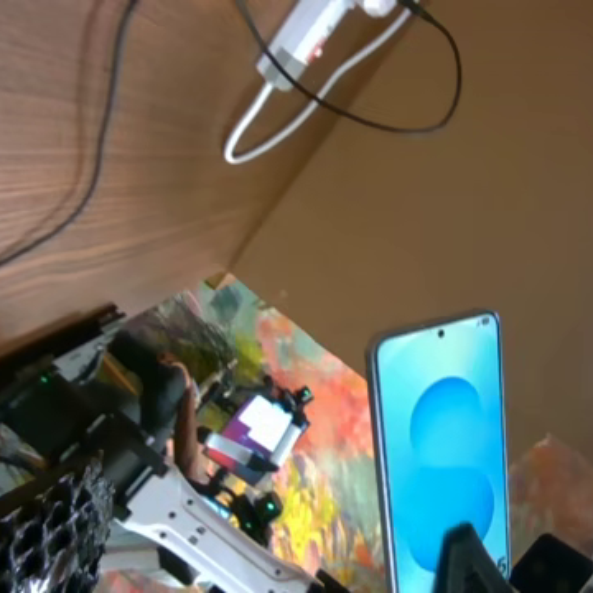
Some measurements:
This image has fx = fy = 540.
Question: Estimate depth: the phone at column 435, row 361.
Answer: 23.4 centimetres

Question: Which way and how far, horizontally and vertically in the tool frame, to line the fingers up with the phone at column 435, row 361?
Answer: Right 3.0 centimetres, down 5.6 centimetres

